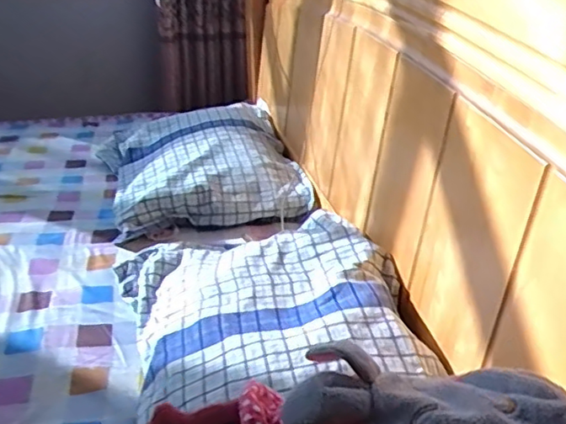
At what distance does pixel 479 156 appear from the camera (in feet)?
2.172

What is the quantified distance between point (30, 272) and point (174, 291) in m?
0.322

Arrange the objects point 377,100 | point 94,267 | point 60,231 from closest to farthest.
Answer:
point 377,100, point 94,267, point 60,231

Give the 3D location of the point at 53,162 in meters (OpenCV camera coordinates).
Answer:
(-0.566, -0.121, 1.484)

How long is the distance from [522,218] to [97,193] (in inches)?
39.37

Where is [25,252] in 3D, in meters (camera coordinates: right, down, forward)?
(-0.473, 0.075, 1.108)

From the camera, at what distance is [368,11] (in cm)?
101.5

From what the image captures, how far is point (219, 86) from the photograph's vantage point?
210.5 cm

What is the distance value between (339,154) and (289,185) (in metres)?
0.155

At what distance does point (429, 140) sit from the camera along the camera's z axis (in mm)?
793

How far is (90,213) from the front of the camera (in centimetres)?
125.7

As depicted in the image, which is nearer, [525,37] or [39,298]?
[525,37]

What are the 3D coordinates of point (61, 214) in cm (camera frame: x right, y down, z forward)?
(-46.4, 0.6, 125.7)

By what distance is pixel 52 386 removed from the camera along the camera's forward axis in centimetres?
82.2

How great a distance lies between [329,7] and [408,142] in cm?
46.1

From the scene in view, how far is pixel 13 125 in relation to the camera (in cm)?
169.2

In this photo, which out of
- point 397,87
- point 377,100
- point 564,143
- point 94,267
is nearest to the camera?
point 564,143

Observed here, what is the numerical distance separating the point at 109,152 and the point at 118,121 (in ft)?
0.727

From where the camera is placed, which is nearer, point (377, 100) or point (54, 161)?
point (377, 100)

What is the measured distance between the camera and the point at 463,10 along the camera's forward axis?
719 mm

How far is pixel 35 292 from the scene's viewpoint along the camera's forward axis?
1.013 meters

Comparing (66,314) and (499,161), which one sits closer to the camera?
(499,161)

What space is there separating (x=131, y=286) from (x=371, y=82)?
51.8 centimetres
